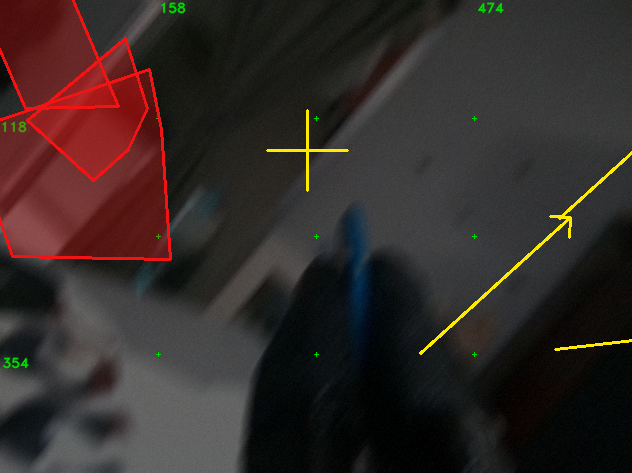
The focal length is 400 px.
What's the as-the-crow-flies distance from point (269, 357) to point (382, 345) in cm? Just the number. 1.8
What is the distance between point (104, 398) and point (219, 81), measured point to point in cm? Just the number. 120.7
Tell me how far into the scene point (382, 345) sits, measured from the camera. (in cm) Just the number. 6.5
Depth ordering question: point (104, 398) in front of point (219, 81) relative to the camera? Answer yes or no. Yes
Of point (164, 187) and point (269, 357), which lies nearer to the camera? point (269, 357)
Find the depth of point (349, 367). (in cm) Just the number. 5.9
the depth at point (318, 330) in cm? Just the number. 6.4
